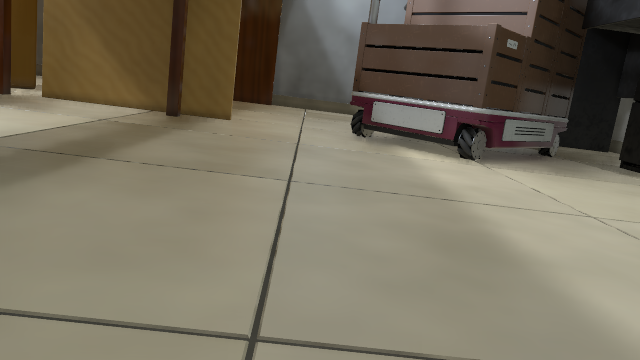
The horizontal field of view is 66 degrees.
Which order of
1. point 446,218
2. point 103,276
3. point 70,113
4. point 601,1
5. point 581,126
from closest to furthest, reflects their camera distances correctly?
point 103,276
point 446,218
point 70,113
point 601,1
point 581,126

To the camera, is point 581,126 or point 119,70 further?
point 581,126

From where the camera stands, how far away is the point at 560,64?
1816mm

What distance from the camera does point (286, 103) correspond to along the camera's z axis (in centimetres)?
323.1

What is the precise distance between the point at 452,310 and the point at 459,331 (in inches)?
1.45

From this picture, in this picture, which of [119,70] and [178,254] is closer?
[178,254]

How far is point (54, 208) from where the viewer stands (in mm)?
545

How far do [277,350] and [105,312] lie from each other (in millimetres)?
121

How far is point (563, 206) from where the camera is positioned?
3.107 ft

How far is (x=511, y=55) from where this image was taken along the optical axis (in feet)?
4.966

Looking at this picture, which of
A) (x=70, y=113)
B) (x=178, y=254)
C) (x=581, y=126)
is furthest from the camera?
(x=581, y=126)

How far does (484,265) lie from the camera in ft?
1.765

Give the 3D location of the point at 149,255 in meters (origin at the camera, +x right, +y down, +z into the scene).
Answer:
(-0.153, 0.068, 0.446)

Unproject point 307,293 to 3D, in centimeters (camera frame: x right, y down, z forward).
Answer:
(-1.0, 9.3, 40.9)

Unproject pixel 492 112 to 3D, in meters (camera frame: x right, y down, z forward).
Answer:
(0.514, -0.201, 1.482)

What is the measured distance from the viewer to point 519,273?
1.727ft

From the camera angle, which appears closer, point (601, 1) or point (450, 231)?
point (450, 231)

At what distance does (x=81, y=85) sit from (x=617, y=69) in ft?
8.571

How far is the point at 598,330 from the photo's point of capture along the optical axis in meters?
0.409

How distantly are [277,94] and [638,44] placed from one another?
2.032 metres

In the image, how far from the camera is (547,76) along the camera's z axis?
1.753 metres

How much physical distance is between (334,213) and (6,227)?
0.378 m

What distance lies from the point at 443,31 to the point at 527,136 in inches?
19.45
